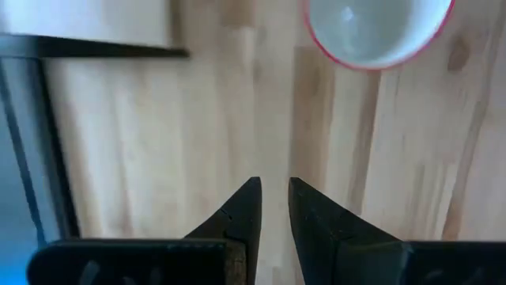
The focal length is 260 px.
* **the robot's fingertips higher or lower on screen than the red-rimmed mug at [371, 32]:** lower
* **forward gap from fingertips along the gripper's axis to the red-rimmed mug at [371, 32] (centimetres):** 8
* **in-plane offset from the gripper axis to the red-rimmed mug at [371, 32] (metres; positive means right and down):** (0.06, -0.07)
